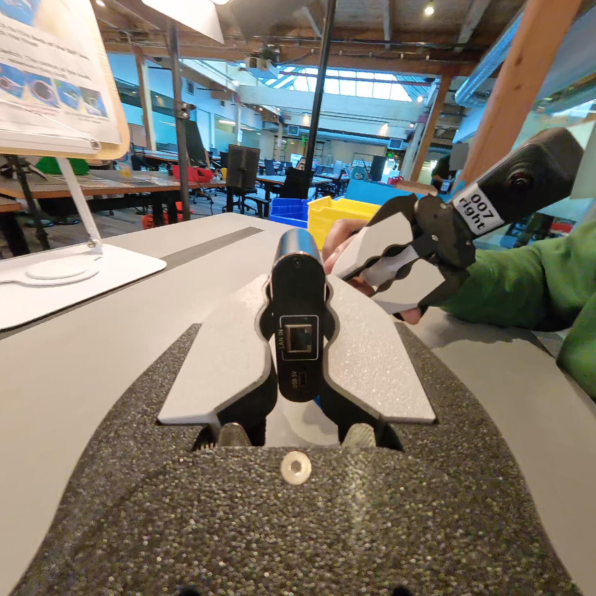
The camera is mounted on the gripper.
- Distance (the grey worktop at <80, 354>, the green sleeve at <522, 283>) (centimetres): 51.4
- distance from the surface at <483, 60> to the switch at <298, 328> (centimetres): 562.7
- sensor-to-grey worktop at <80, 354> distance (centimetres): 22.8
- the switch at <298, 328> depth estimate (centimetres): 10.7
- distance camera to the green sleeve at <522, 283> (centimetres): 33.5
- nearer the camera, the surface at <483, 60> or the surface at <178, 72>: surface at <178, 72>
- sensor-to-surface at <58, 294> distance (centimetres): 29.6
